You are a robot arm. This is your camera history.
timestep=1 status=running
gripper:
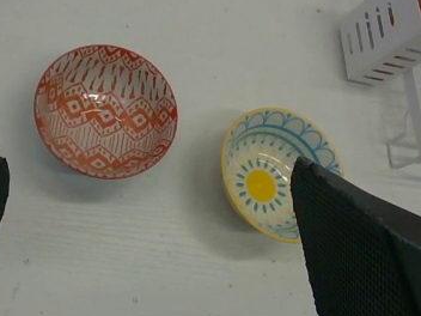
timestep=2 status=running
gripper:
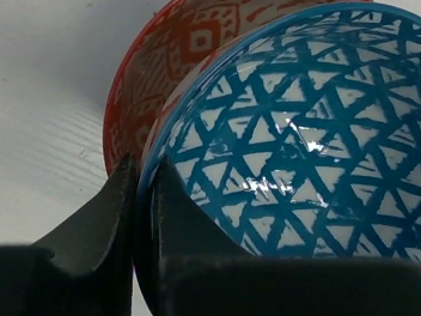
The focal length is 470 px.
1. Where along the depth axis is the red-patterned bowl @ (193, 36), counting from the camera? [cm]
About 15.6 centimetres
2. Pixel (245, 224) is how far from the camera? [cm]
About 18.0 centimetres
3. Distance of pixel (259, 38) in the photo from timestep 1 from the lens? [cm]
About 52.4 centimetres
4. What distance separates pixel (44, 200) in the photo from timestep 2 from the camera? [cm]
About 21.4 centimetres
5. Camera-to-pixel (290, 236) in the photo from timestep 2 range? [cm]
About 18.4 centimetres
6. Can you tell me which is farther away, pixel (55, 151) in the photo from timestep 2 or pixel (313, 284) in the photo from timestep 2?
Pixel (55, 151) in the photo from timestep 2
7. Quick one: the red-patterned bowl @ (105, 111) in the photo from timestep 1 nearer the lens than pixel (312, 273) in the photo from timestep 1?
Nope
